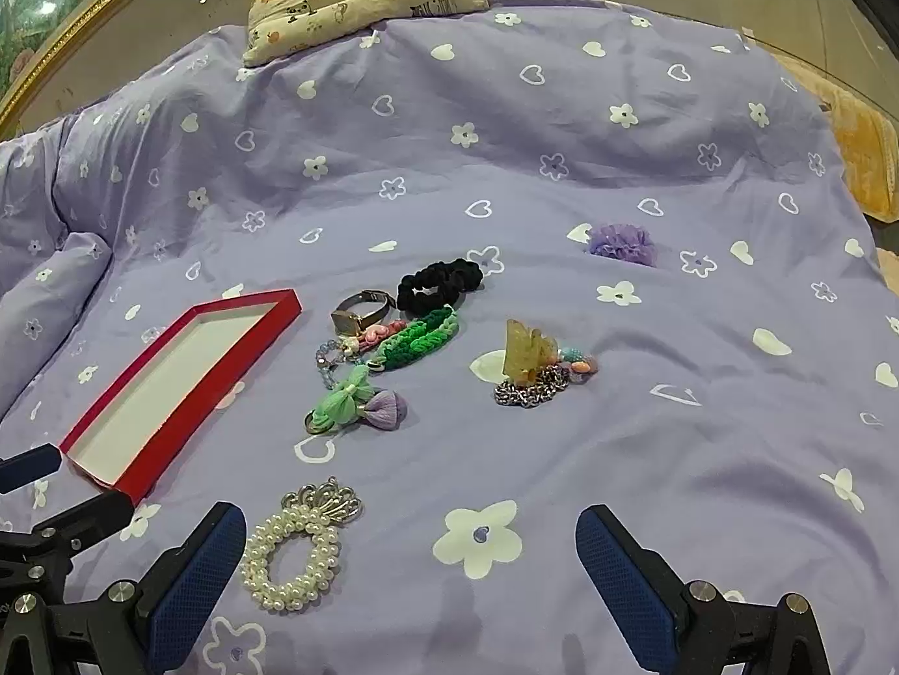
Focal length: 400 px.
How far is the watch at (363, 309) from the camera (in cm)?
41.2
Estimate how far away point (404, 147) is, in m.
0.549
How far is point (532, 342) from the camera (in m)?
0.260
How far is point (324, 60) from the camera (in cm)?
50.5
